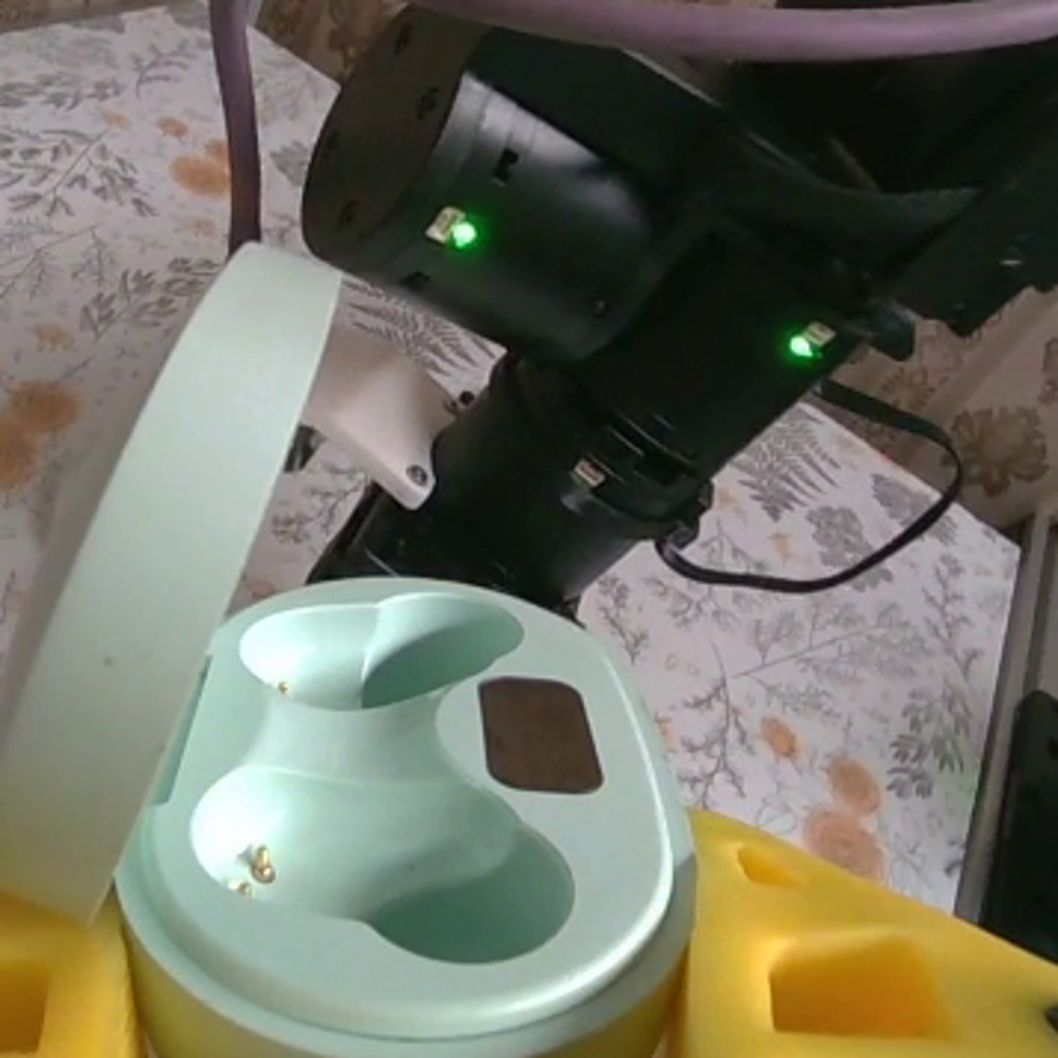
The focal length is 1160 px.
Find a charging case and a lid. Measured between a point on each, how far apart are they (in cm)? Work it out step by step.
Charging case: at (380, 816), depth ≈ 8.1 cm
Lid: at (164, 508), depth ≈ 6.3 cm
Difference across the image ≈ 2.5 cm
Depth difference = 8.1 − 6.3 = 1.8 cm
Total distance = √(difference across the image² + depth difference²) = √(2.5² + 1.8²) = 3.1 cm
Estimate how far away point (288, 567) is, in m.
0.490
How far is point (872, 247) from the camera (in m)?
0.224
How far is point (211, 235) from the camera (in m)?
0.654
